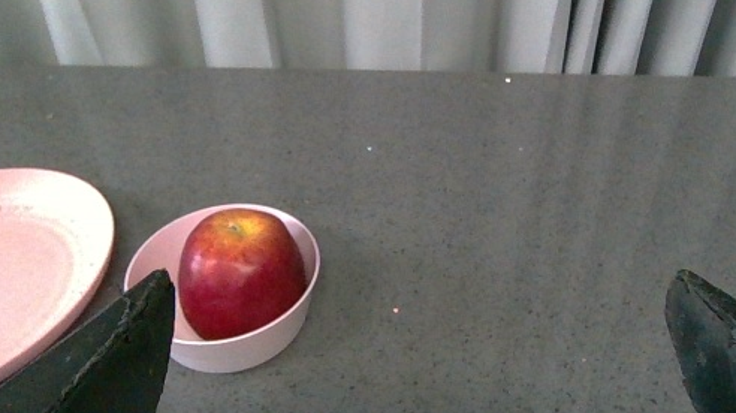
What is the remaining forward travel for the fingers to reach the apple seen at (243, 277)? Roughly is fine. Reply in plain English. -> For the fingertips to be even with the apple seen at (243, 277), the arm must advance 0.19 m.
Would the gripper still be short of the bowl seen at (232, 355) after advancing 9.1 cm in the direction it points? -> yes
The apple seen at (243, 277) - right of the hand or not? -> no
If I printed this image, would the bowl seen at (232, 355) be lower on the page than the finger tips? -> Yes.
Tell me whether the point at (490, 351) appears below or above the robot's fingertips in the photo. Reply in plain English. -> The point at (490, 351) appears below the robot's fingertips in the photo.
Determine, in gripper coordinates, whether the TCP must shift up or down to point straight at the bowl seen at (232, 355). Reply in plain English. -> In the gripper's frame, the vertical direction toward the bowl seen at (232, 355) is down.
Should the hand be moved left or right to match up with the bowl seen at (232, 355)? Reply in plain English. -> Relative to my fingers, the bowl seen at (232, 355) is on my left.
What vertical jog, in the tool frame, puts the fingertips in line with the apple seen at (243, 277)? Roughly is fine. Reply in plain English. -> The up/down offset of the apple seen at (243, 277) from the tool axis, in the gripper's frame, is 0.17 m down.
